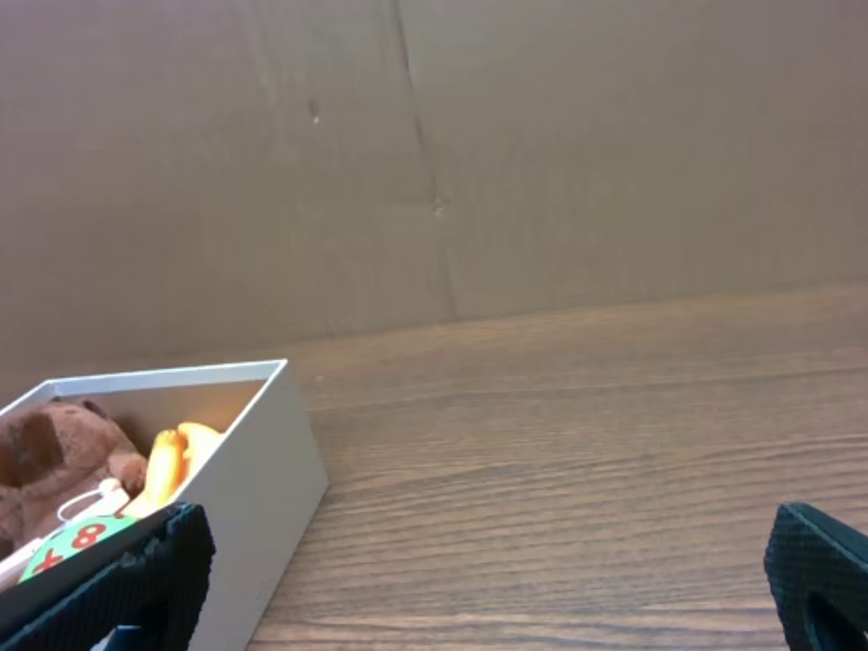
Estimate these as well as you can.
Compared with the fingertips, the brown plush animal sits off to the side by 25 centimetres left.
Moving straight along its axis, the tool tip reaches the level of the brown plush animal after 21 centimetres.
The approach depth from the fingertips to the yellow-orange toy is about 24 centimetres.
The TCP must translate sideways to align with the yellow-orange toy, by 19 centimetres left.
